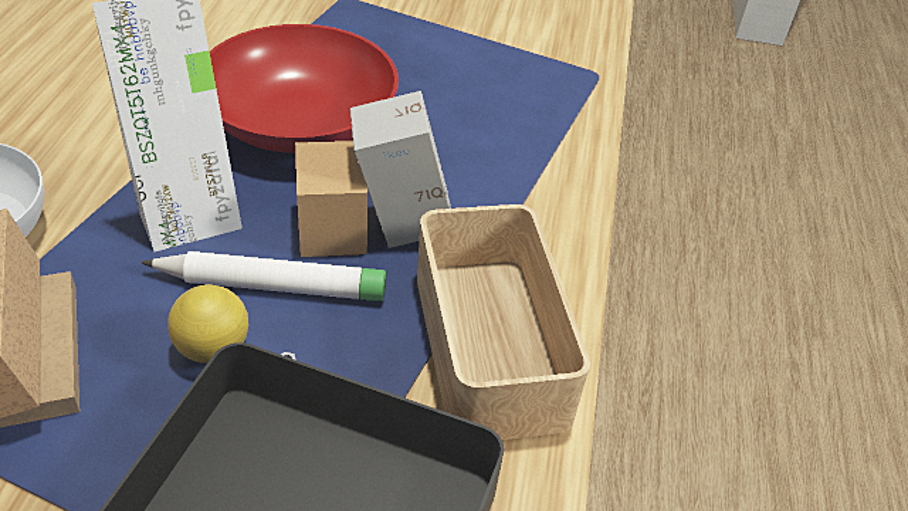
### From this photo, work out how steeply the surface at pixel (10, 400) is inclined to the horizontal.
roughly 90 degrees

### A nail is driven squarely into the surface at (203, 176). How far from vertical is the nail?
roughly 76 degrees

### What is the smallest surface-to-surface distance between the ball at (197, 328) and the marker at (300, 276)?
roughly 2.3 cm

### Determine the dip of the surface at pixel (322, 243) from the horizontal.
roughly 90 degrees

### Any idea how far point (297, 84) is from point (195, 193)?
roughly 17.1 cm

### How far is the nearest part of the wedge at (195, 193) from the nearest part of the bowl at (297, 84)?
roughly 2.4 cm

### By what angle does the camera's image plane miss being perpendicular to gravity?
roughly 46 degrees

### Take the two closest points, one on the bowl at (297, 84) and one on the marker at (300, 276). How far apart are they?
roughly 9.2 cm

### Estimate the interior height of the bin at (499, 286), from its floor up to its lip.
roughly 4.6 cm

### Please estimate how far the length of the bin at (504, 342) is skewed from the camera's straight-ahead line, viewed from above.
roughly 15 degrees

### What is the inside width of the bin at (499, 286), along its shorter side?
roughly 6.4 cm

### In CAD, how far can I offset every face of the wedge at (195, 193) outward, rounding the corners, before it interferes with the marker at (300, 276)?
roughly 1.9 cm

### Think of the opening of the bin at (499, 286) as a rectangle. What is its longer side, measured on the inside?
roughly 12.5 cm

